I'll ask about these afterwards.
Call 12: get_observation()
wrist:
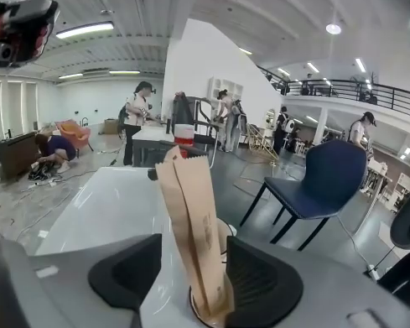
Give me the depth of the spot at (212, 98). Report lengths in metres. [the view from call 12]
3.38 meters
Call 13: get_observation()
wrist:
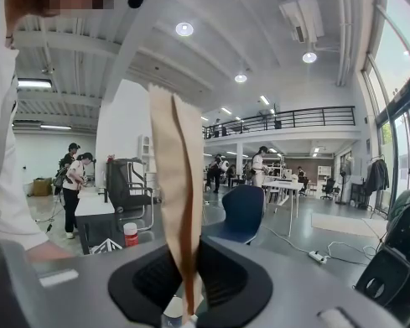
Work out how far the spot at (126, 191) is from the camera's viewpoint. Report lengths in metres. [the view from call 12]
0.38 meters
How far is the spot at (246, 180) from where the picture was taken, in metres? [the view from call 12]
1.74 meters
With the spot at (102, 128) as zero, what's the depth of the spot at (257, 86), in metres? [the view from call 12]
-0.67 meters
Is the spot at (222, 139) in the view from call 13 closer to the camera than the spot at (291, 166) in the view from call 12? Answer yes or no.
no
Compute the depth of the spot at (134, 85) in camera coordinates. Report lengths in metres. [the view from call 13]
3.31 meters
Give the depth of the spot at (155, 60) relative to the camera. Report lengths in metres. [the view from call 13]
4.56 meters
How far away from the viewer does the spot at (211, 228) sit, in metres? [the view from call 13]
1.04 meters
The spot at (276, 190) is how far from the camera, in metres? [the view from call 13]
3.38 meters
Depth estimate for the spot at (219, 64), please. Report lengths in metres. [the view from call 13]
5.05 meters
